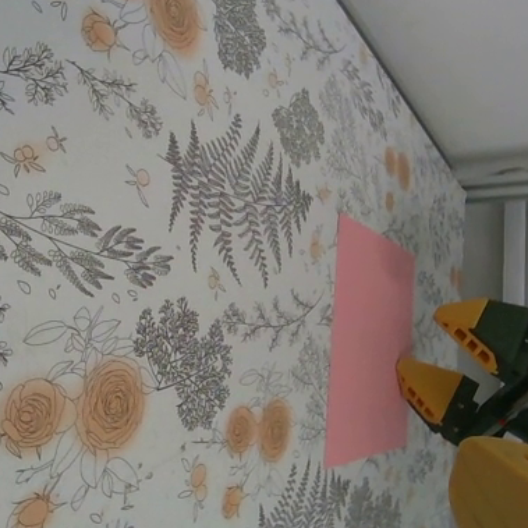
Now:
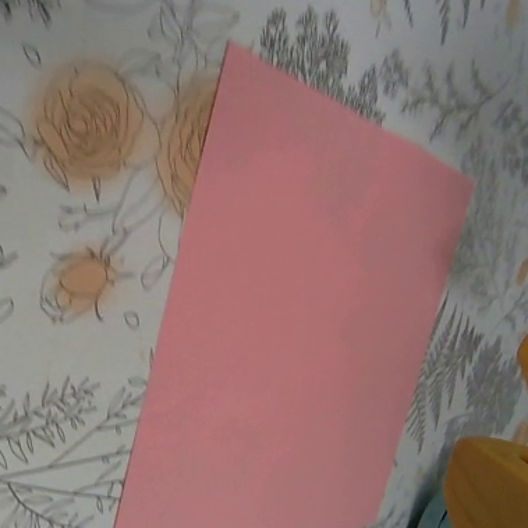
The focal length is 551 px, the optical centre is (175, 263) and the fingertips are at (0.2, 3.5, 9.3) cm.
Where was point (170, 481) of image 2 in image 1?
out of view
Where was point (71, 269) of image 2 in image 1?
[25, 509]
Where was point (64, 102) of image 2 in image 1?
[17, 406]
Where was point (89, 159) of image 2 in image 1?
[33, 435]
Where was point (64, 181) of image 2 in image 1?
[18, 453]
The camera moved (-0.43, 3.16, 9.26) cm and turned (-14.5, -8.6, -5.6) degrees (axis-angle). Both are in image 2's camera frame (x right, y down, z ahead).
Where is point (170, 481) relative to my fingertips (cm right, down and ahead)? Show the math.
Same point in image 1: out of view, so can't triangulate
Depth ≈ 18.0 cm
Right of the camera = (x − centre x) × depth ÷ focal length = (170 − 175) × 18.0 ÷ 551 = -0.2 cm
Down from the camera = (y − centre y) × depth ÷ focal length = (481 − 263) × 18.0 ÷ 551 = 7.1 cm
From the fingertips = (right, down, depth) − fingertips = (-0.2, 7.1, 18.0) − (0.2, 3.5, 9.3) = (-0.4, 3.6, 8.7) cm
Would the fingertips close on that exact spot? no
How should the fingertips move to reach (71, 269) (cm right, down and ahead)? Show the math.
Same point in image 1: (25, 509)
Lens distortion: small
Without the rotation = (25, 509) rotated by (14.5, 8.6, 5.6) degrees = (104, 341)
Disparity in y = 341 − 269 = 72 px
Pixels from centre = 341 − 263 = 78 px
Depth = (focal length × move down − pixels from centre × move ahead) ÷ disparity = (551 × 3.16 − 78 × 9.26) ÷ 72 = (1741.16 − 722.28) ÷ 72 = 1018.88 ÷ 72 = 14.2 cm
Right of the camera = (x − centre x) × depth ÷ focal length = (71 − 175) × 14.2 ÷ 551 = -2.7 cm
Down from the camera = (y − centre y) × depth ÷ focal length = (269 − 263) × 14.2 ÷ 551 = 0.2 cm
From the fingertips = (right, down, depth) − fingertips = (-2.7, 0.2, 14.2) − (0.2, 3.5, 9.3) = (-2.9, -3.3, 4.9) cm
Would the fingertips close on that exact spot? no
